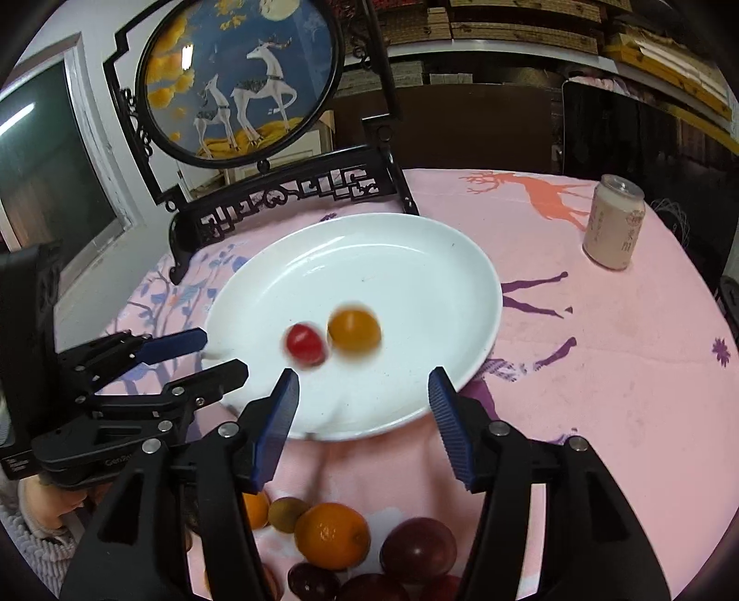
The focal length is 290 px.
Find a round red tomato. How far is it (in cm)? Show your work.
Position in the image: (304, 343)
Opposite edges: (288, 330), (324, 360)
Size in pixels = sqrt((324 - 288)**2 + (360 - 330)**2) = 47 px
Actual size ~ 3.5 cm
Depth = focal length * actual size / size in pixels = 290 * 3.5 / 47 = 21.6 cm
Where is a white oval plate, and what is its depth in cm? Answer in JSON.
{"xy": [429, 285], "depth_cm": 25.3}
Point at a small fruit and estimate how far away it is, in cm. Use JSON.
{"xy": [332, 535], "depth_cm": 10.3}
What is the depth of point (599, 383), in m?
0.149
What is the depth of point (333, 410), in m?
0.183
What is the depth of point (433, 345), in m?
0.206
